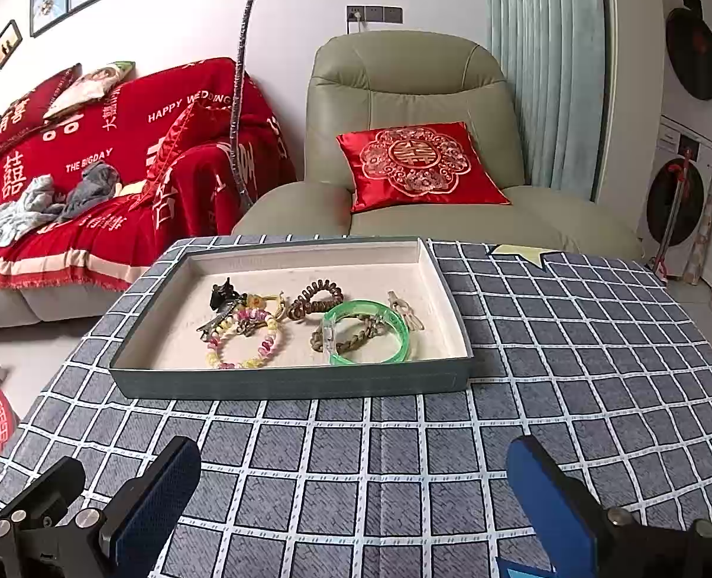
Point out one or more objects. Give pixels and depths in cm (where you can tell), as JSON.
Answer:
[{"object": "pastel bead bracelet", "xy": [243, 349]}, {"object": "shallow tray", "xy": [297, 385], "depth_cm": 25.2}, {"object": "table", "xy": [568, 359], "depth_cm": 29.0}, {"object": "coiled hair tie", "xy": [315, 298]}, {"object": "green bangle", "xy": [368, 331]}]

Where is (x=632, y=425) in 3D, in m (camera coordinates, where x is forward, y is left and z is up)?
(0.217, -0.227, -0.102)

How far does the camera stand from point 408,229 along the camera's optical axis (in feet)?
2.538

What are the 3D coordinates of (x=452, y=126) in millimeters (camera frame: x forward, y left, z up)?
(1077, -311, 539)

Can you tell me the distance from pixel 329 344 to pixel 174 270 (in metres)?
0.226

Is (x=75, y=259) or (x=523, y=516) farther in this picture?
(x=75, y=259)

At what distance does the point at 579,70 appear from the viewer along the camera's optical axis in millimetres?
836

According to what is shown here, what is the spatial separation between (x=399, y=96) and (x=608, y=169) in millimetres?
765

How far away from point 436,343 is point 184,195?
811 millimetres

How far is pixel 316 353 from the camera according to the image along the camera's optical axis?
0.302 metres

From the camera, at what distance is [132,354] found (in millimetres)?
282

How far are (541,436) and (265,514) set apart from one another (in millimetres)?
197

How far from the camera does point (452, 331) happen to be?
0.983ft

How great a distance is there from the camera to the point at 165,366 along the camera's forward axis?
292mm

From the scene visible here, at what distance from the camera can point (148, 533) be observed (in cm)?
5.8

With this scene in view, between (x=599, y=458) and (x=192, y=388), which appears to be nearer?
(x=599, y=458)

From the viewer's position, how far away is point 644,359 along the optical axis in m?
0.282

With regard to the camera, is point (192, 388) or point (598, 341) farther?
point (598, 341)
